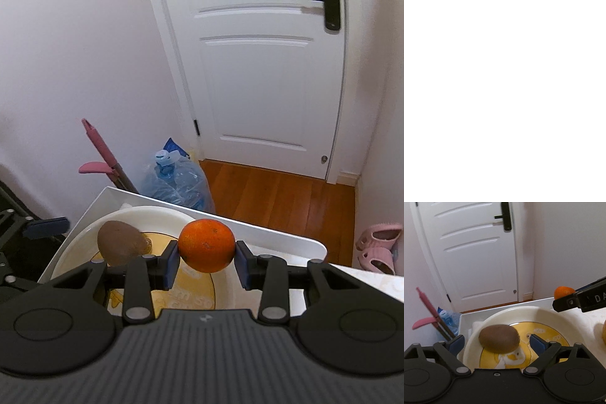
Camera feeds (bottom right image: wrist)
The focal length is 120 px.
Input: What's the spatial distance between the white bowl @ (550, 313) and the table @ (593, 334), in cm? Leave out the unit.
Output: 12.0
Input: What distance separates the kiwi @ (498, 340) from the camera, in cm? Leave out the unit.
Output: 17.2
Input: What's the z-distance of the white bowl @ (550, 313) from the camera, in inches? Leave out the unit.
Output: 8.5
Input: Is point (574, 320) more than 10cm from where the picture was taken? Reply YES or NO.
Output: YES
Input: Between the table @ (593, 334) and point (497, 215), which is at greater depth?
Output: point (497, 215)
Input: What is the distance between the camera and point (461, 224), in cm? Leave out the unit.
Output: 75.6
